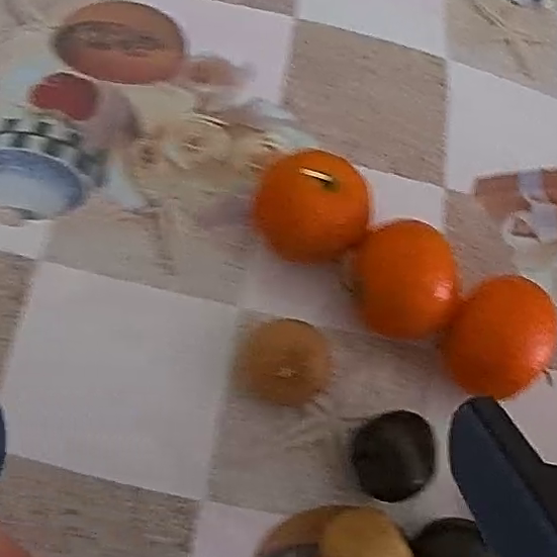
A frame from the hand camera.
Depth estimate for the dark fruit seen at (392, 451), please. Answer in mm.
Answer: 162 millimeters.
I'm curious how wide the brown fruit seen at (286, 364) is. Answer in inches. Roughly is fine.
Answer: 1 inch.
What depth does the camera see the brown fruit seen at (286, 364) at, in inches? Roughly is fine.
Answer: 7 inches.
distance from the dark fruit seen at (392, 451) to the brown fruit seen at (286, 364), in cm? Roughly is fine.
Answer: 4 centimeters.
